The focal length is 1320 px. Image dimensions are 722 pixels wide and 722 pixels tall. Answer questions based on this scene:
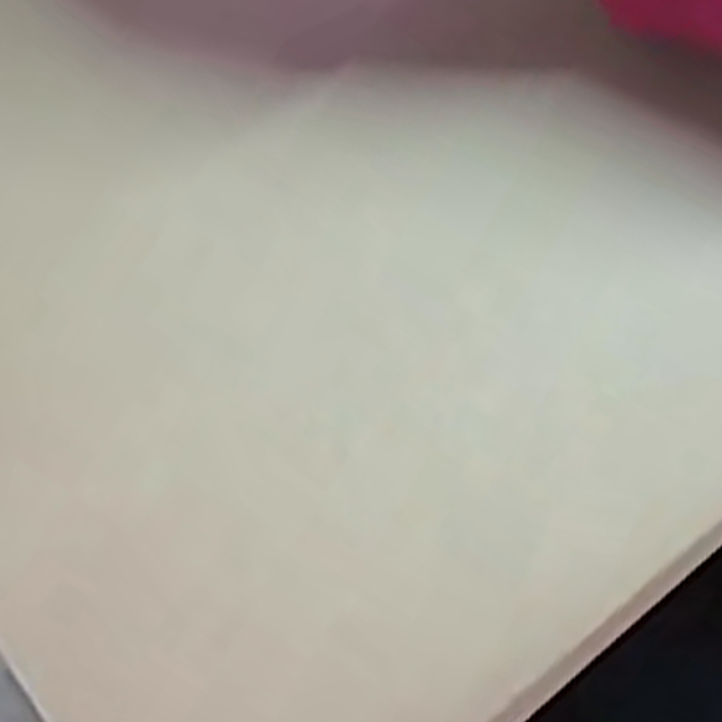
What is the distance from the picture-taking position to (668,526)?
27.3cm

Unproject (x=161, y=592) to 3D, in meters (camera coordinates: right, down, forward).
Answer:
(-0.038, 0.044, 0.264)

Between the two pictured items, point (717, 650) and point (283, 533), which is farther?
point (717, 650)

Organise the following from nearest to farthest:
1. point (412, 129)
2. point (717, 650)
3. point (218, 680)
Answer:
point (218, 680) < point (412, 129) < point (717, 650)

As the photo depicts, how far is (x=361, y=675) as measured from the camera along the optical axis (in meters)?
0.262

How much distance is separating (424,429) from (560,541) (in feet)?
0.117

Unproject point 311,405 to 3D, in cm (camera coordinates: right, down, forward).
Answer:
(-1.0, 0.9, 27.5)

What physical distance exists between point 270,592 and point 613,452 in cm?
7.5

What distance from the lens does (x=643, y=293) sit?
0.917 feet

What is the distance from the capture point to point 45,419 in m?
0.281

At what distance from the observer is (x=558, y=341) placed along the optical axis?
27.9cm

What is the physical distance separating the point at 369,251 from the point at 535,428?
5.1cm

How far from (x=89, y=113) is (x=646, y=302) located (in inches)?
5.35

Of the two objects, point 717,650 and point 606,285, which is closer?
point 606,285

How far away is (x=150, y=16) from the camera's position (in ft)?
1.030

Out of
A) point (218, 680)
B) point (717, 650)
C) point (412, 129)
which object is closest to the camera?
point (218, 680)

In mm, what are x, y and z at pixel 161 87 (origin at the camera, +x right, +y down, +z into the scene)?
(-47, -64, 308)

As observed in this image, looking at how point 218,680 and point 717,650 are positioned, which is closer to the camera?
point 218,680

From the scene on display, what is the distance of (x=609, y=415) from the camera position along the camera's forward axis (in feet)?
0.909

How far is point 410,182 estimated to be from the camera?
28.1cm

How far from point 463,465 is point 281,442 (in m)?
0.038

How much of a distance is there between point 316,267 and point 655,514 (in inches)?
3.43

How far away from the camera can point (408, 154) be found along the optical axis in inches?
11.15
